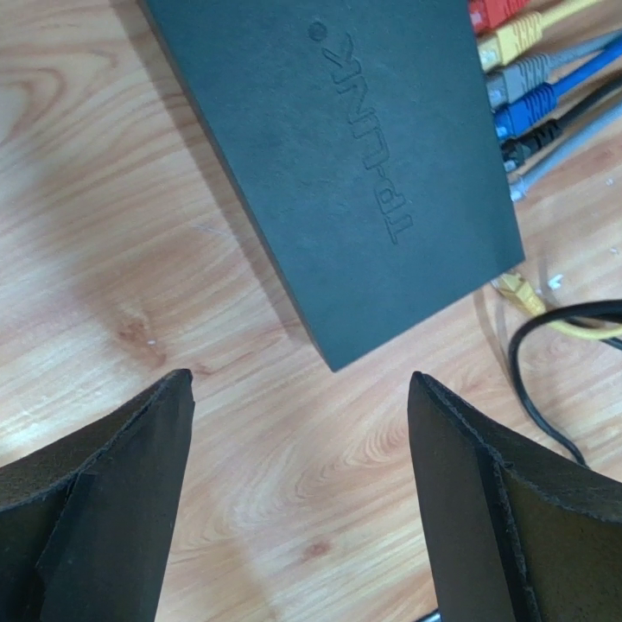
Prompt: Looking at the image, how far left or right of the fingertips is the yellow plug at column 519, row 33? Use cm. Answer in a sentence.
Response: Measured sideways from the fingers, the position of the yellow plug at column 519, row 33 is 8.3 cm to the right.

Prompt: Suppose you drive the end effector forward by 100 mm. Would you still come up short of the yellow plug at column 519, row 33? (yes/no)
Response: Yes

